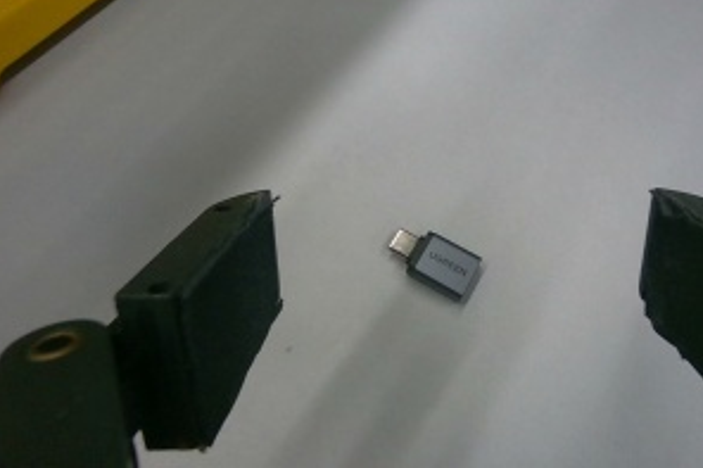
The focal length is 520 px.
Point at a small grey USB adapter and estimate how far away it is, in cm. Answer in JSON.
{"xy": [440, 262], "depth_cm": 15.3}
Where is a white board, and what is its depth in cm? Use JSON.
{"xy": [580, 41], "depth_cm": 20.6}
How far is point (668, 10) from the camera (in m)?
0.22
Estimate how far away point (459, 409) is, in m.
0.14
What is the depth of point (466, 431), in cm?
13.8
